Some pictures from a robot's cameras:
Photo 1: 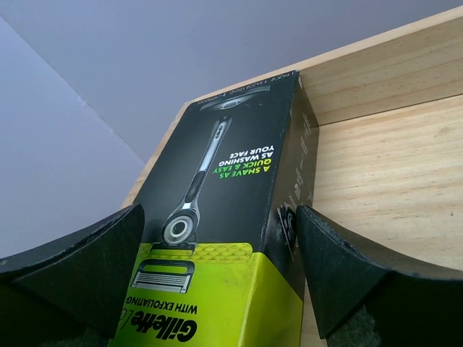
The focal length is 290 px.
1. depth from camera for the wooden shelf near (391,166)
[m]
0.173 m.
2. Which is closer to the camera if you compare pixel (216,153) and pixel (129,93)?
Pixel (216,153).
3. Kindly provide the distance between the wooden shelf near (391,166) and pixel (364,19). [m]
0.156 m.
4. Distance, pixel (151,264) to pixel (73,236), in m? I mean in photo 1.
0.044 m.
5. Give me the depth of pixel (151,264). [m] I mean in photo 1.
0.134 m.
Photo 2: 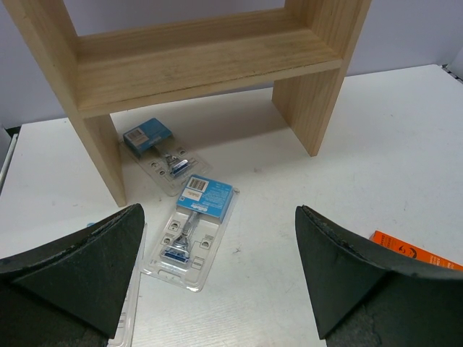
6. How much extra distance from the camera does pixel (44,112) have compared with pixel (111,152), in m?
0.147 m.
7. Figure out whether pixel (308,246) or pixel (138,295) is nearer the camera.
Pixel (308,246).
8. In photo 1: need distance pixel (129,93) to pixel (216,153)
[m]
0.284 m.
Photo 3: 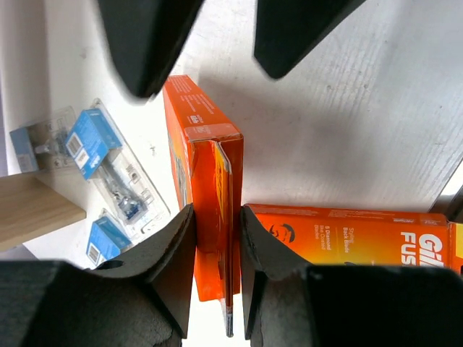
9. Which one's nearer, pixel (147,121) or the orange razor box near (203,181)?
The orange razor box near (203,181).
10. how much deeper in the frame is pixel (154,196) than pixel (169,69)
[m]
0.318 m.
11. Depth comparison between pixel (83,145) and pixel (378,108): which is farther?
Pixel (83,145).
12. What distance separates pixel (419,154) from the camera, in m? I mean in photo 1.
0.169 m.
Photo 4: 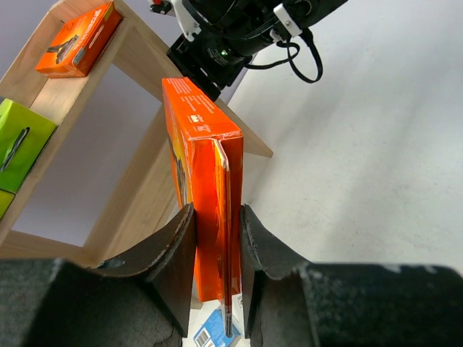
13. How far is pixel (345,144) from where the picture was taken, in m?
0.592 m.
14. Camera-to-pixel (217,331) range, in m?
0.561 m.
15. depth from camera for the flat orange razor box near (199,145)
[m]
0.119 m.
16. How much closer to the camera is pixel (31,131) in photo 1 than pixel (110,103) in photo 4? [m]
0.270 m.
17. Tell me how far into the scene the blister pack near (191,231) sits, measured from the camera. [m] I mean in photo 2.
0.470 m.
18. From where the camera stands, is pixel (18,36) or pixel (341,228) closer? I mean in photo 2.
Pixel (341,228).
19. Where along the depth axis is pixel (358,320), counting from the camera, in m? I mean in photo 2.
0.078 m.
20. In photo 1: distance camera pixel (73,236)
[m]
0.098 m.
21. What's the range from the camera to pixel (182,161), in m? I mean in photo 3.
0.154 m.
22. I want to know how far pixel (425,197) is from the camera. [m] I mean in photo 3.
0.215 m.
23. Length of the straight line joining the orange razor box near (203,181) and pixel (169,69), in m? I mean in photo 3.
0.069 m.
